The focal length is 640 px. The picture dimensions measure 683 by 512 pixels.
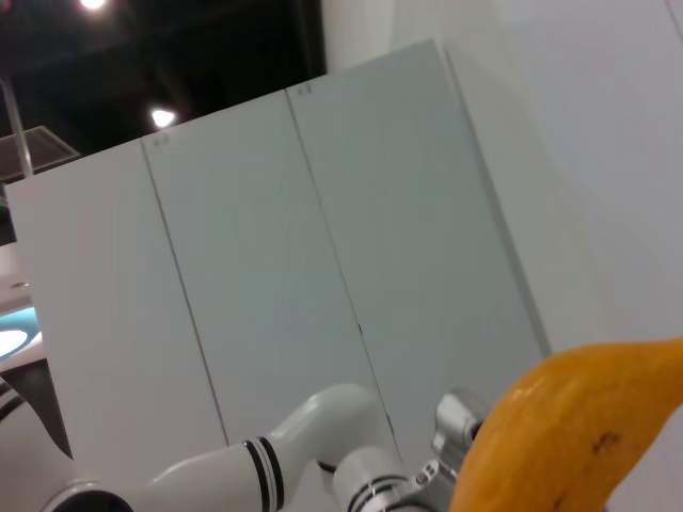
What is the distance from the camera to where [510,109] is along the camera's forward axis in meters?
1.151

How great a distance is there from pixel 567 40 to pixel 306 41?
8.466 feet

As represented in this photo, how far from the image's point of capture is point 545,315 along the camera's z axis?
4.387 feet

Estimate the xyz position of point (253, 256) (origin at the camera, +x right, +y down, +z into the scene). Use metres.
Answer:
(-0.223, -0.006, 1.512)

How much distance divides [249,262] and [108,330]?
377mm

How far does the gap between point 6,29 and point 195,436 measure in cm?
299.6

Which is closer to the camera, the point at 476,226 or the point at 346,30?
the point at 476,226

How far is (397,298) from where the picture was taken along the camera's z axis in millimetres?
1457

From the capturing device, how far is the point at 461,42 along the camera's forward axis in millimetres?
1321

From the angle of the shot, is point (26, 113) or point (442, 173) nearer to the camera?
point (442, 173)

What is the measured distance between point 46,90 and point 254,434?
11.504ft

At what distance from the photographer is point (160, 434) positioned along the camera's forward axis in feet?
4.987

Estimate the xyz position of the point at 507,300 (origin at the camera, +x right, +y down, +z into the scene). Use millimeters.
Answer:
(348, 90, 1417)

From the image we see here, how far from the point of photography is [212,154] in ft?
5.059

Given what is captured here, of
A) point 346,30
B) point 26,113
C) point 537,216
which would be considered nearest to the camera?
point 537,216

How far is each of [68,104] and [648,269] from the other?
14.292 feet

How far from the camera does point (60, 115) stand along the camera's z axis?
452.3 centimetres

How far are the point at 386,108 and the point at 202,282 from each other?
1.942ft

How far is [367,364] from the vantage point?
1.458 meters

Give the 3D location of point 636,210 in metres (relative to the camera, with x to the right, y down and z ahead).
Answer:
(0.363, -0.061, 0.822)

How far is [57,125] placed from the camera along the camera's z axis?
4.571 meters

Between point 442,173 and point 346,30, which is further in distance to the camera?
point 346,30

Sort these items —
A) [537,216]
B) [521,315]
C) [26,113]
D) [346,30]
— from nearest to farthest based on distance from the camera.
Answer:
[537,216] → [521,315] → [346,30] → [26,113]
